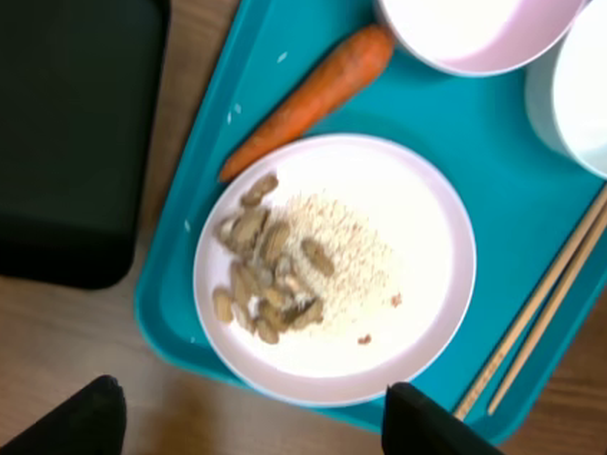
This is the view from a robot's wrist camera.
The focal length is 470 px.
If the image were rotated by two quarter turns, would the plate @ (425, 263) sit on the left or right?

left

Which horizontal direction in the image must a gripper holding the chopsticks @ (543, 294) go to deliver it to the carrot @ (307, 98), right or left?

left

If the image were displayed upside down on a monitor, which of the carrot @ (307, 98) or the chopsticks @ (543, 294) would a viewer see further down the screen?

the carrot

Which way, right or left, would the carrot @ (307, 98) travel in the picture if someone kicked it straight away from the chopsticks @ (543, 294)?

left

